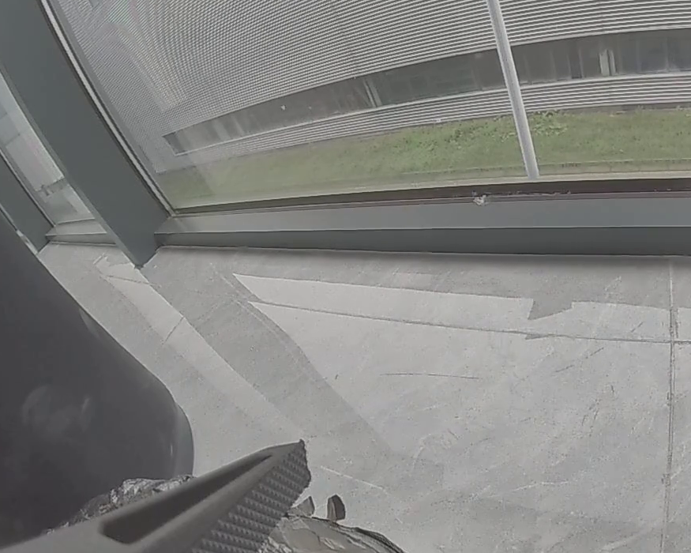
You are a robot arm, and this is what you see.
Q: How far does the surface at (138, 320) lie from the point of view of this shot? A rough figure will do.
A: 34 inches.
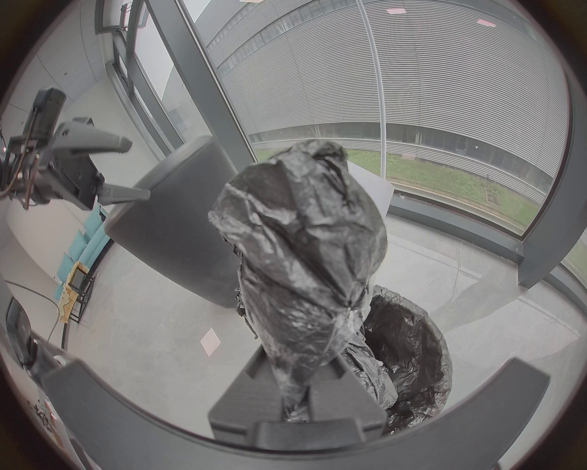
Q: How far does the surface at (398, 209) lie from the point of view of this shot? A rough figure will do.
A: 19 inches.
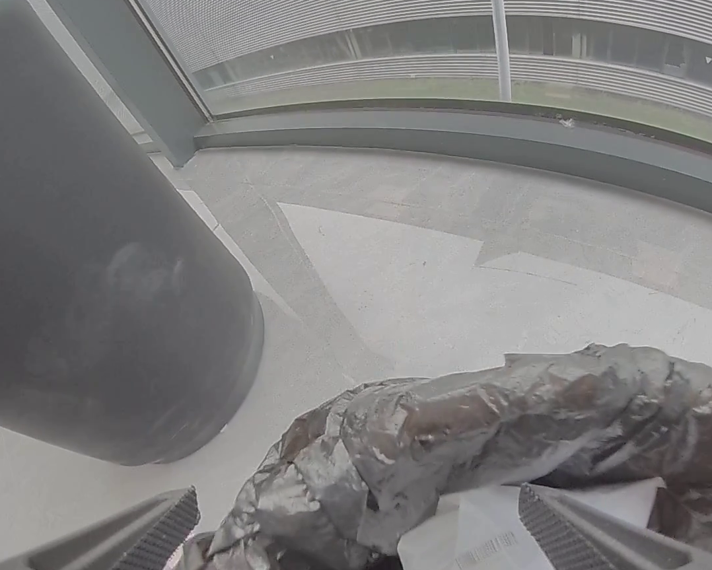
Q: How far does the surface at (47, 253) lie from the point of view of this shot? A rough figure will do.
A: 7 inches.
